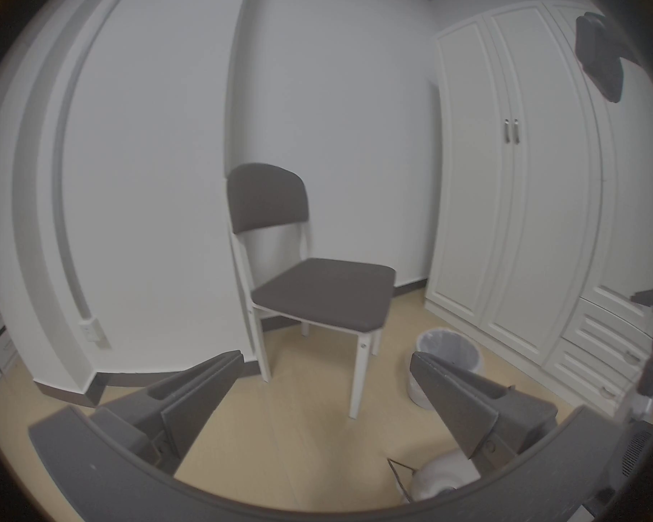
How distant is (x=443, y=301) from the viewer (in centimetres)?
101.4

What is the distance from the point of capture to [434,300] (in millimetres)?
1084

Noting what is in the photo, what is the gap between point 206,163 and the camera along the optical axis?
16.95 inches

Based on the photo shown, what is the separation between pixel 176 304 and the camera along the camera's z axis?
50.1 centimetres

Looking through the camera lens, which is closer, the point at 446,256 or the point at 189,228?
the point at 189,228

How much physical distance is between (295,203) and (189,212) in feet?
1.201

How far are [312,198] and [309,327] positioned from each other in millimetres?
693

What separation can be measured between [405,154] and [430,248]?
725 millimetres

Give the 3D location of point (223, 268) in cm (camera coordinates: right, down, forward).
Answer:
(-31.8, 2.3, 53.3)

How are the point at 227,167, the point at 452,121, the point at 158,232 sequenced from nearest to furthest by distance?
the point at 158,232 < the point at 227,167 < the point at 452,121

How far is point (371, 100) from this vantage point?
822 millimetres

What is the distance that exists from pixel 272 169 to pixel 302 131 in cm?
34.8

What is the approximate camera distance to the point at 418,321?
1.041 m

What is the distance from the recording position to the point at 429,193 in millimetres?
1173

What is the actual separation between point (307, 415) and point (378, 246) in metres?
0.948

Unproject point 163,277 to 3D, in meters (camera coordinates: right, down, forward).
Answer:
(-0.506, 0.050, 0.464)

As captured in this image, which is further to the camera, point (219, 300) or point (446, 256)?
point (446, 256)

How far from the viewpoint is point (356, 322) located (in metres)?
0.389

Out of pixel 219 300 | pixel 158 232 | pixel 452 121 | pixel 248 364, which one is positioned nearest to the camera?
pixel 158 232

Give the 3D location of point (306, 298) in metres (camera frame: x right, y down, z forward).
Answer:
(-0.053, 0.096, 0.478)

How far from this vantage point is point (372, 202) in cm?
101.5

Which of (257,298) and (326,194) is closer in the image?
(257,298)

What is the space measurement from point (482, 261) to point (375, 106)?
39.30 inches
